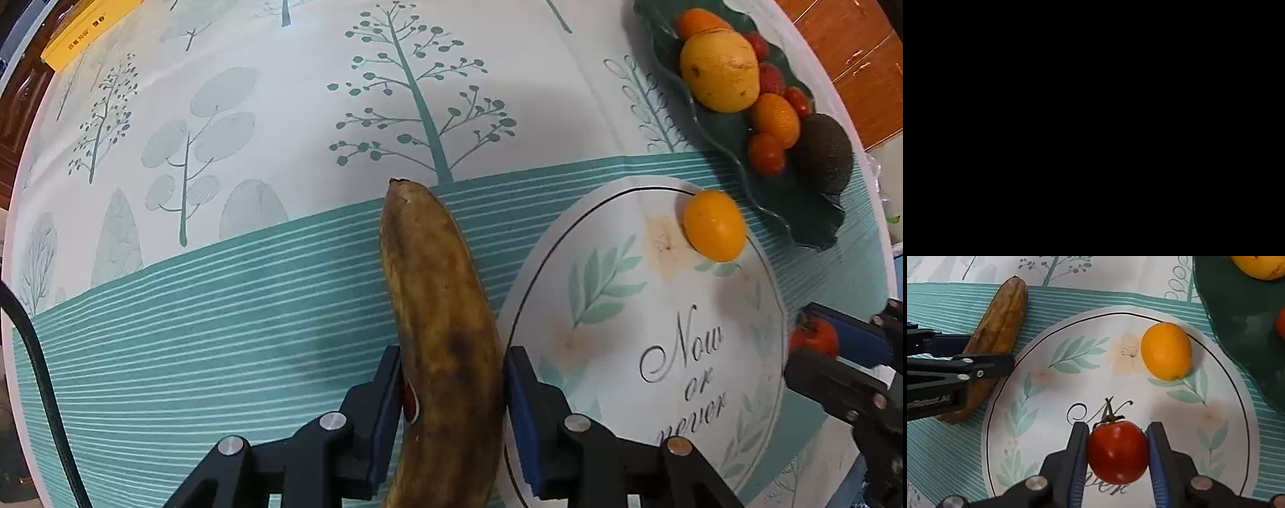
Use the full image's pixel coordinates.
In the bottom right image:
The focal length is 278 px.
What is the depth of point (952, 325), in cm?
26.2
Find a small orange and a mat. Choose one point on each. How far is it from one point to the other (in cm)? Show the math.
Small orange: at (1167, 352), depth ≈ 16.0 cm
Mat: at (1062, 372), depth ≈ 20.4 cm
Gap in the image plane ≈ 7.1 cm
Depth gap = 20.4 - 16.0 = 4.4 cm
Straight-line distance = √(gap in the image plane² + depth gap²) = √(7.1² + 4.4²) = 8.4 cm
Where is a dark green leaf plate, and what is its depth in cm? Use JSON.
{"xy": [1242, 336], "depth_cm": 15.6}
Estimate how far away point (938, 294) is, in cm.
29.2
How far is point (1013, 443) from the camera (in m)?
0.195
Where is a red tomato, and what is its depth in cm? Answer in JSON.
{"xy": [1118, 450], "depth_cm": 10.6}
